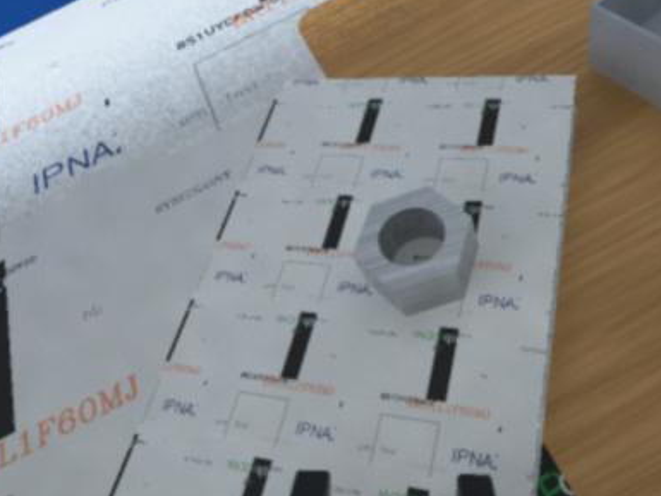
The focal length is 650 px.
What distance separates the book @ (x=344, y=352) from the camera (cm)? 23.6
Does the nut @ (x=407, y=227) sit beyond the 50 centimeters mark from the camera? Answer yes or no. No
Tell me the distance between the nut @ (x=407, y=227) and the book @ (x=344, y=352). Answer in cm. 5.2
